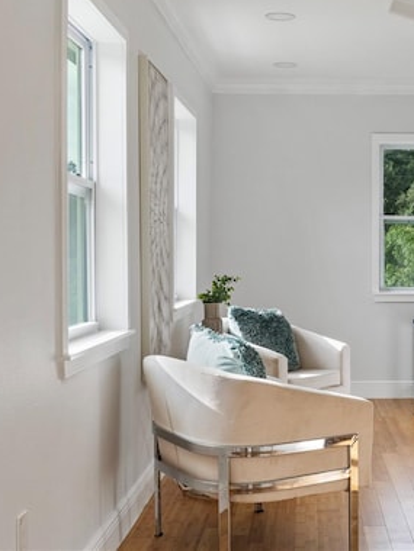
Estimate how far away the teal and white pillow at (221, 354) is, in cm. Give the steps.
Opposite edges: (188, 342), (265, 368)
Physical span: about 36.2 cm
Span in pixels = sqrt((265 - 188)^2 + (368 - 342)^2) = 81 px
Focal length: about 830 px
Depth = focal length * physical span / span in pixels = 830 * 36.2 / 81 = 370.9 cm
